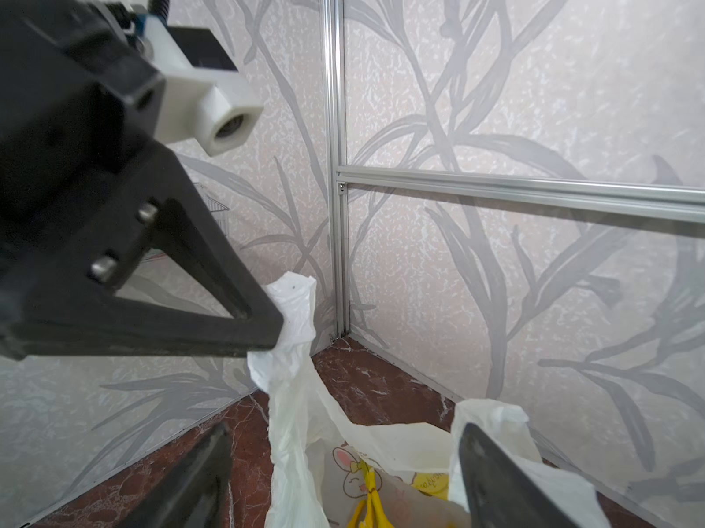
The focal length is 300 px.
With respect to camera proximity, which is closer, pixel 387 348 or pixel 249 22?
pixel 249 22

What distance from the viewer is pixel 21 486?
0.426 meters

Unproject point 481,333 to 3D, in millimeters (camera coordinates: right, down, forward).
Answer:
(236, 120, 555)

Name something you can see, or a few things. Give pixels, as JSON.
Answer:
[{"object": "loose handle", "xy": [491, 418]}]

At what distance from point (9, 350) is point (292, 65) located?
62.8cm

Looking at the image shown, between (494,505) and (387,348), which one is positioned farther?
(387,348)

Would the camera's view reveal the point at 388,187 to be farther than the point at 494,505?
Yes

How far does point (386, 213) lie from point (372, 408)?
369 millimetres

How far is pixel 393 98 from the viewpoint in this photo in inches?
21.99

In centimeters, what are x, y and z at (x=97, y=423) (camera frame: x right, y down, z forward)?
(-42.7, 24.8, 47.7)

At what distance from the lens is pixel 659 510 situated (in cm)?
42.0

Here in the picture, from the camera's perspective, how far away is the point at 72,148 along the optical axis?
74 mm

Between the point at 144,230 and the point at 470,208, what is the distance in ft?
1.646

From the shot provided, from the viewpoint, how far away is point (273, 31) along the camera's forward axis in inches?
21.09

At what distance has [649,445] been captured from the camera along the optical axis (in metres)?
0.415

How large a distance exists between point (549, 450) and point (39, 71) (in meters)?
0.685

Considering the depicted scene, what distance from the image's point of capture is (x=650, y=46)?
12.99 inches

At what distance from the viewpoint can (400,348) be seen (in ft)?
2.330
